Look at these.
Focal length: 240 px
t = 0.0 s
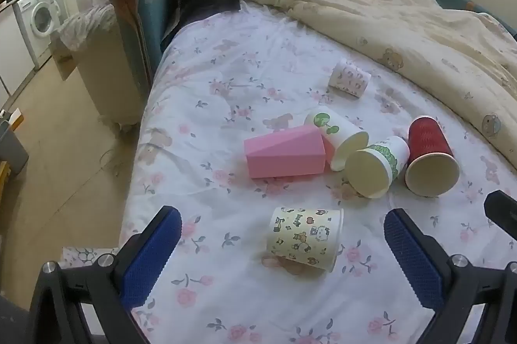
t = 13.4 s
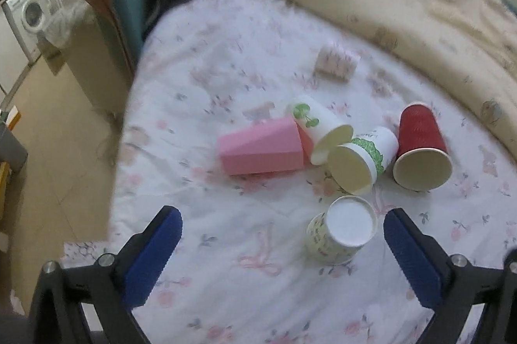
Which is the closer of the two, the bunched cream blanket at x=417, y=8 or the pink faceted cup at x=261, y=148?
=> the pink faceted cup
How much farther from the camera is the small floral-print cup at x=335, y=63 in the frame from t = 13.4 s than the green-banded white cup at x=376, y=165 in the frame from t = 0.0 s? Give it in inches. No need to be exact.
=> 5 inches
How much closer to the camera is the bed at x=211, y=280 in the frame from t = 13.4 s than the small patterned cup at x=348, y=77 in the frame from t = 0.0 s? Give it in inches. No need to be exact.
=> 9 inches
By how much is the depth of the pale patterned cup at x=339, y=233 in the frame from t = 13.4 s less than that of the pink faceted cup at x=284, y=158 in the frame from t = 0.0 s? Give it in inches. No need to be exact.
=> 3 inches
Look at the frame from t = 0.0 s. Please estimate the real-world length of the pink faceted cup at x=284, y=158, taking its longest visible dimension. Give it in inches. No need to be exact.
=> around 4 inches
